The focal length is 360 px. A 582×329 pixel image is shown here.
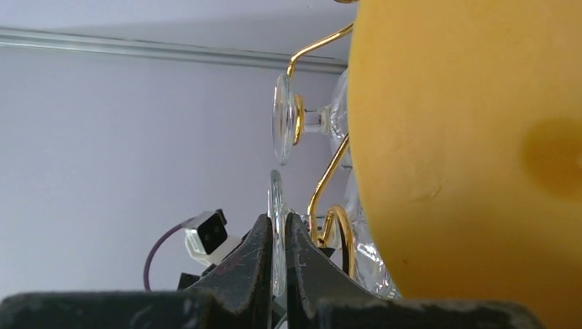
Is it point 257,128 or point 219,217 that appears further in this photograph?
point 257,128

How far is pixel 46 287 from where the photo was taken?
2.654 feet

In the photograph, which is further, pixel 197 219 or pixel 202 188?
pixel 202 188

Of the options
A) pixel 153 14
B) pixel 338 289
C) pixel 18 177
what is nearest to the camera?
pixel 338 289

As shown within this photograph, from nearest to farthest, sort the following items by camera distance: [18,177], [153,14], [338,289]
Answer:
[338,289] → [153,14] → [18,177]

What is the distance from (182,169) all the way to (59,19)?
0.389m

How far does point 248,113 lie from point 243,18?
9.79 inches

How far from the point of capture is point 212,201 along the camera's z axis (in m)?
0.866

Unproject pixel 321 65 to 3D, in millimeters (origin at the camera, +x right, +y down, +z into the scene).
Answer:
(74, -244, 893)

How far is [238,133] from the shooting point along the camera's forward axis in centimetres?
87.7

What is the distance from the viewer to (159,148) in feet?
2.780

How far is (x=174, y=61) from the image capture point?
0.854 m

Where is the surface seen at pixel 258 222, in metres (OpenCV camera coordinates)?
(-0.012, 0.021, 0.129)

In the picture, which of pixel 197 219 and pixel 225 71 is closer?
pixel 197 219

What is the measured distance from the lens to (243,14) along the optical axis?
670 mm

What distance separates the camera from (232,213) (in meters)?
0.873

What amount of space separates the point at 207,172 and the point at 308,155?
248mm

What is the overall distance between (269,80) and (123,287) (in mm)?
597

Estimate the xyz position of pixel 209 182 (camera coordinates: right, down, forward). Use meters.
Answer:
(-0.194, 0.043, 0.865)

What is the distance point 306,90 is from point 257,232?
815 mm

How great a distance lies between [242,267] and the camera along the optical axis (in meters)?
0.089

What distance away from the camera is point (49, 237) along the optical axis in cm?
81.1

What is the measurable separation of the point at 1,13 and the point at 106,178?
0.375 m
